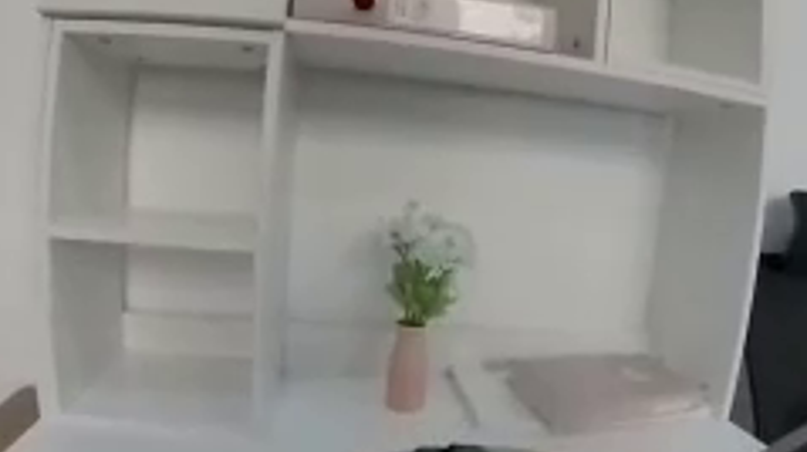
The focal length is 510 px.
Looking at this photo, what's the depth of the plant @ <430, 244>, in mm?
Approximately 703 mm.

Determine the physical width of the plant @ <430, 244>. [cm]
Approximately 12.0 cm.

